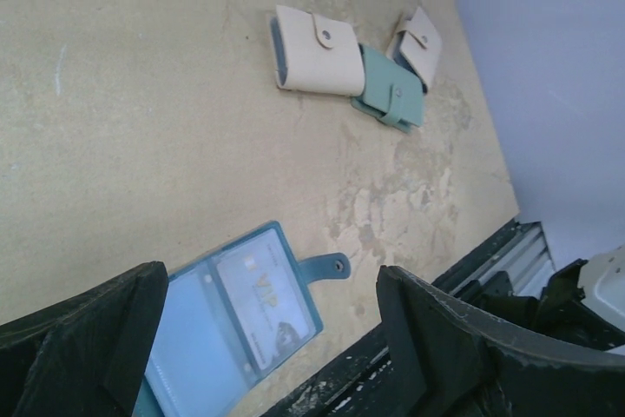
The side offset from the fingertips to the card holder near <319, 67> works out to 3.5 cm right.
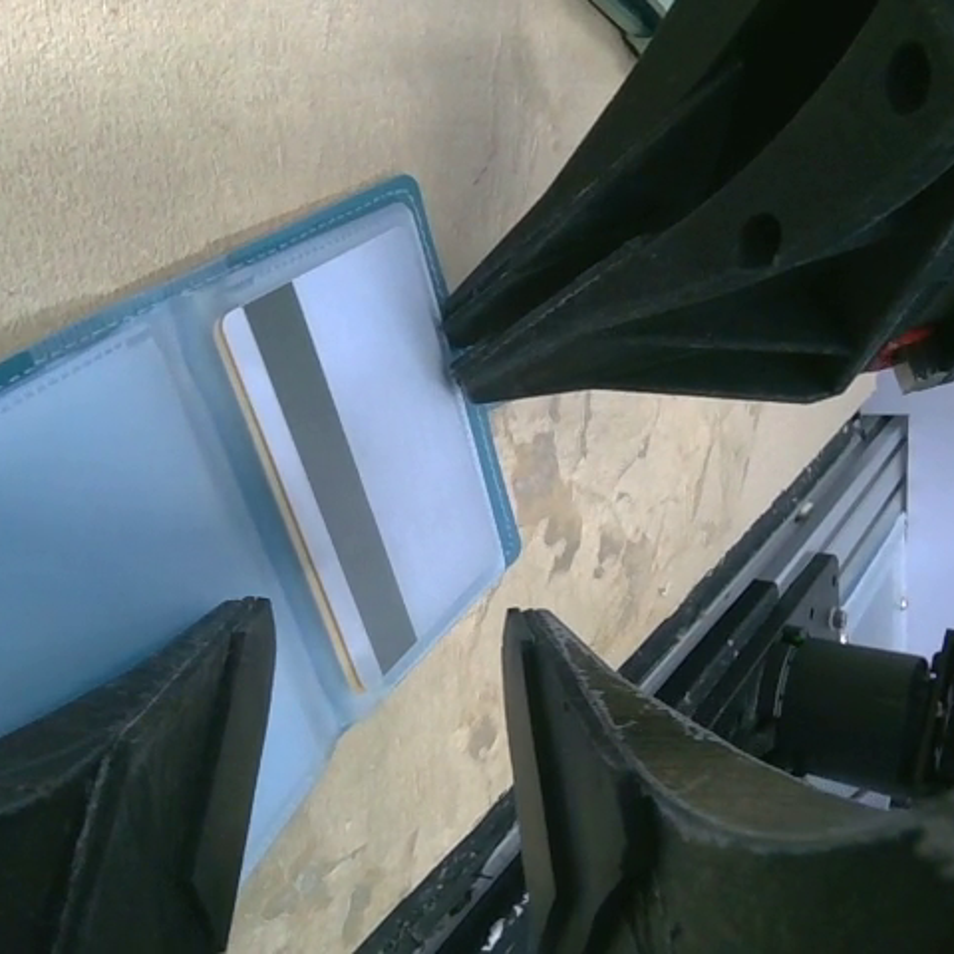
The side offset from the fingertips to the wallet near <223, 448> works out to 3.0 cm left.
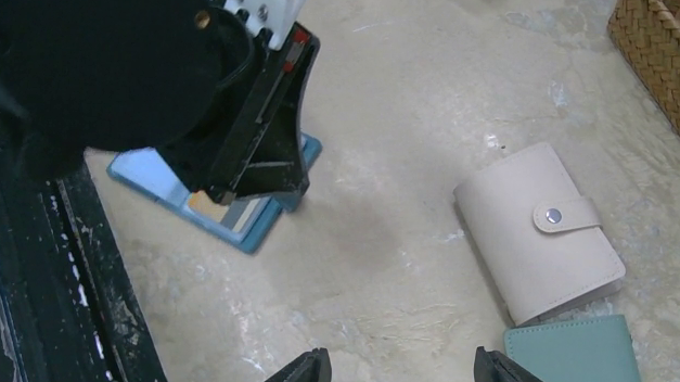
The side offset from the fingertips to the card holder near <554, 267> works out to 9.5 cm right.
